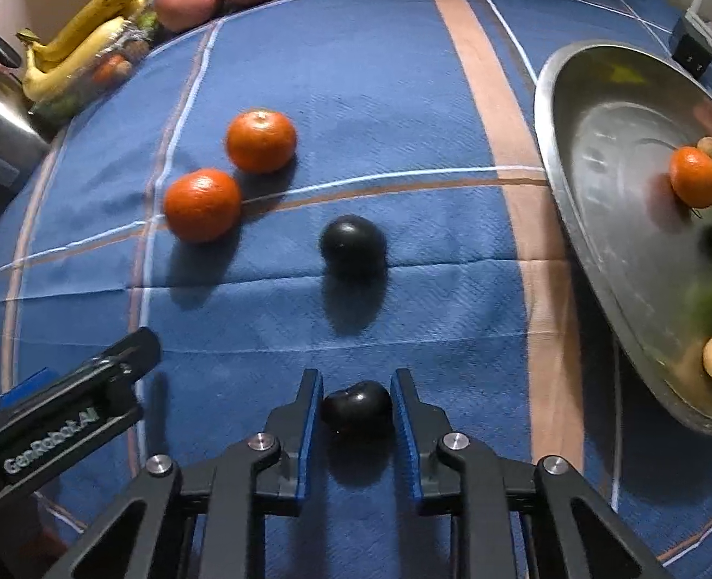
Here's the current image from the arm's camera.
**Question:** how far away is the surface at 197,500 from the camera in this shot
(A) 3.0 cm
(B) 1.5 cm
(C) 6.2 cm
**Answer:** (C) 6.2 cm

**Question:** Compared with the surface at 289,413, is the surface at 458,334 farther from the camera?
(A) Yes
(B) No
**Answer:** (A) Yes

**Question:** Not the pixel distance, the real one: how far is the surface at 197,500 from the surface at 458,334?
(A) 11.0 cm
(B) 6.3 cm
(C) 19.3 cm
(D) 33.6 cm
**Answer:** (A) 11.0 cm

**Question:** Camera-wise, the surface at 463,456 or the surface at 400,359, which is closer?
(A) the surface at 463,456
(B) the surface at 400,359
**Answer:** (A) the surface at 463,456

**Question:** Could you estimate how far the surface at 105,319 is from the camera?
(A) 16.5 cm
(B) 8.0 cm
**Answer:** (A) 16.5 cm

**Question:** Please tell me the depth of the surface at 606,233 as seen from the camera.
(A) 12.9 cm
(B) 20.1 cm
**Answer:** (A) 12.9 cm

